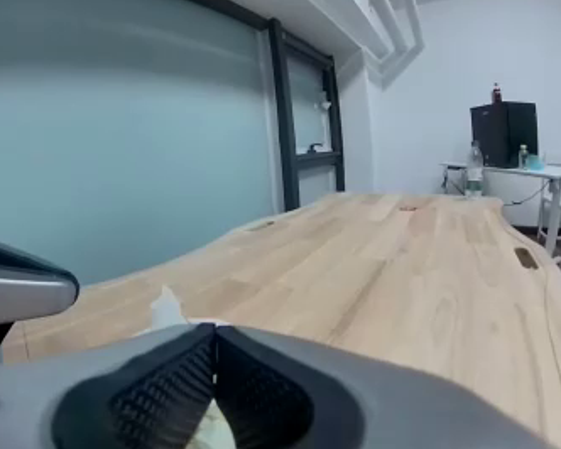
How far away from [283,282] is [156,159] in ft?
2.35

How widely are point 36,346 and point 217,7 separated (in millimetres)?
1444

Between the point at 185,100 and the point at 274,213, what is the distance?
86.7 cm

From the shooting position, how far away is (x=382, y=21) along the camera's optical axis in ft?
5.82

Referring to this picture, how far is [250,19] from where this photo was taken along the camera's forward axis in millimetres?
1159

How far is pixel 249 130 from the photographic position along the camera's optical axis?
1.31 metres

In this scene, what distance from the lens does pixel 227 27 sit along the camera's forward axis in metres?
1.09

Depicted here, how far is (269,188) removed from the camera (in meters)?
1.52

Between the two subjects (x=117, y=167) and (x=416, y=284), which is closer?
(x=416, y=284)

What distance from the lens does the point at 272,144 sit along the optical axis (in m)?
1.47

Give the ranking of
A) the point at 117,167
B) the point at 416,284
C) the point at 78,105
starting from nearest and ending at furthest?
1. the point at 416,284
2. the point at 78,105
3. the point at 117,167

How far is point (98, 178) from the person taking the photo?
687mm

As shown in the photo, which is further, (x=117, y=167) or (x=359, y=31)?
(x=359, y=31)

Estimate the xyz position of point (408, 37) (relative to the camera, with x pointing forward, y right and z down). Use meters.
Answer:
(2.180, 1.387, -1.802)

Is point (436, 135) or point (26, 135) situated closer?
point (26, 135)

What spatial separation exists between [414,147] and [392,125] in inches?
13.72

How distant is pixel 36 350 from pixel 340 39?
2249 millimetres

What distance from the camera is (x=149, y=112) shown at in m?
0.81

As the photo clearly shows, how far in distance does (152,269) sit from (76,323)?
22.0 centimetres

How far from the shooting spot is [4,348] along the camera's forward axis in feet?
0.69

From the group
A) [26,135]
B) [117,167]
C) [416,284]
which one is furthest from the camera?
[117,167]

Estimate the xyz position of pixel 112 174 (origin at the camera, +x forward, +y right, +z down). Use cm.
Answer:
(72.6, -56.0, -16.5)

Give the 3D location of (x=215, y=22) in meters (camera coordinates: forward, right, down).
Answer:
(1.015, -0.272, -0.998)
